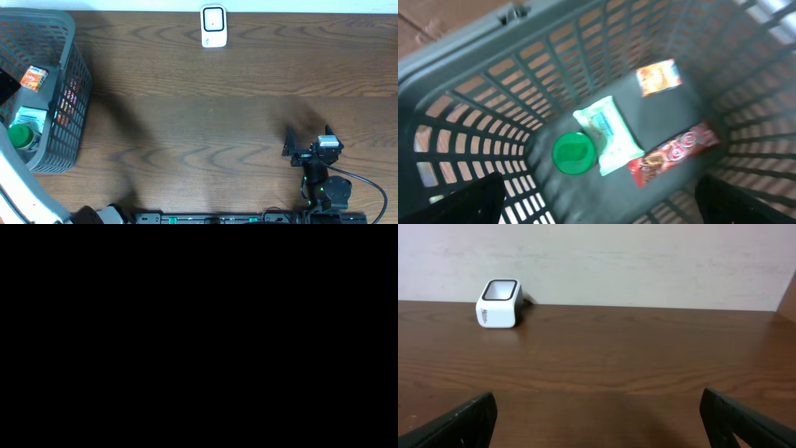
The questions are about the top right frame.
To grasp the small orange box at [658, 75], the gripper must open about 6 cm.
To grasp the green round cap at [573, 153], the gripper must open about 6 cm.
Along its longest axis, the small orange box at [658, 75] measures 8 cm.
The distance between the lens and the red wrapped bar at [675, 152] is 37 cm.
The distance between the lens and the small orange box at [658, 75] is 40 cm.
